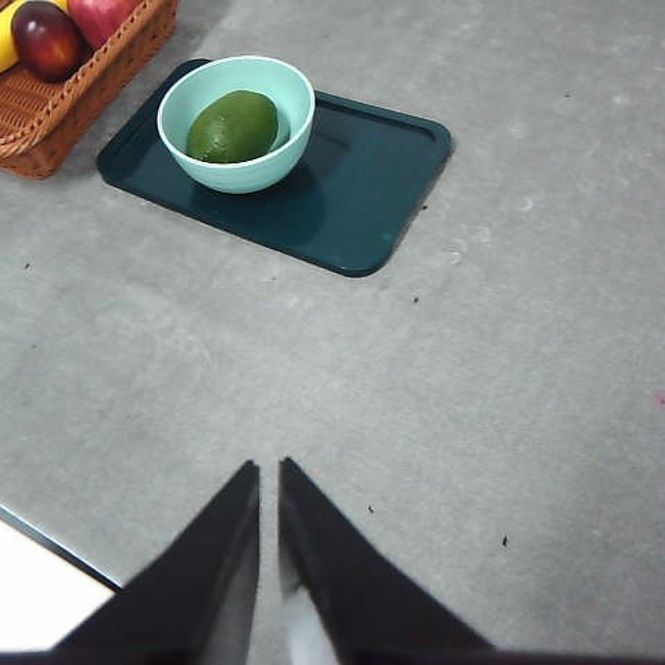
Query: Hey, can you tell me if the teal bowl at (269, 76) is wider than 59 mm? Reply YES or NO.
Result: YES
Query: If the teal bowl at (269, 76) had to go to where the tray at (340, 214) is, what would the move be in the camera's left/right, up/down and forward/back directions? Give it in mm.
Result: 55 mm right, 111 mm down and 13 mm back
